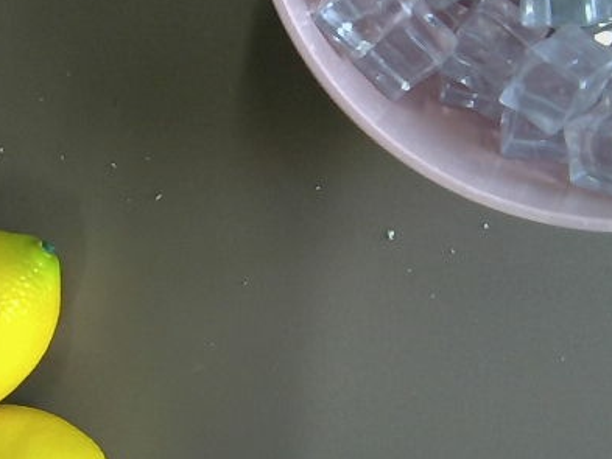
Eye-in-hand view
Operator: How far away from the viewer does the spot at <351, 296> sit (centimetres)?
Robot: 30.7 cm
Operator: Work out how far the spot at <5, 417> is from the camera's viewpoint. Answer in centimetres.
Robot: 29.4 cm
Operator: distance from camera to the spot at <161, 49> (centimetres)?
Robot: 29.4 cm
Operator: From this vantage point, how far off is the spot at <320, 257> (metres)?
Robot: 0.305 m
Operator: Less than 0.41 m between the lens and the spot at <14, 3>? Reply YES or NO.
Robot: YES
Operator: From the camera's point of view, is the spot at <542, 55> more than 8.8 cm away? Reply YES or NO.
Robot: YES
